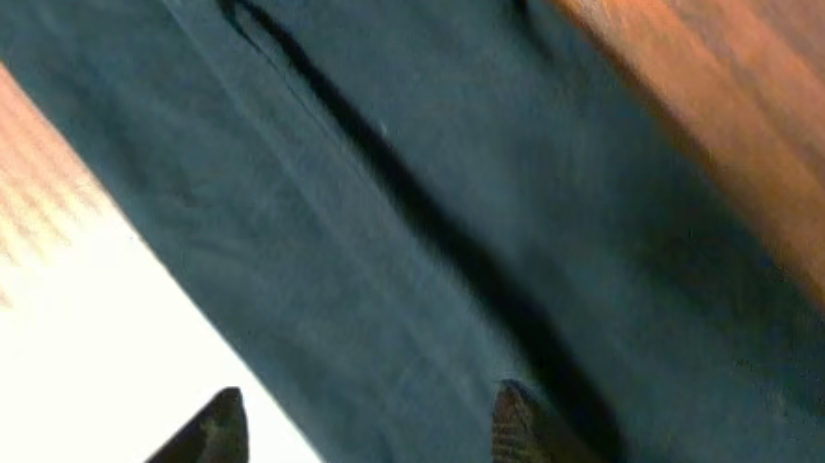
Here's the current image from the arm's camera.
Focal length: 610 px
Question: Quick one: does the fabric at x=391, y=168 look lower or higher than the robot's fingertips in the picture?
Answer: The fabric at x=391, y=168 is higher in the picture.

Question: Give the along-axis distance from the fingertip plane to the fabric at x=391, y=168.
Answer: About 0.095 metres, forward only.

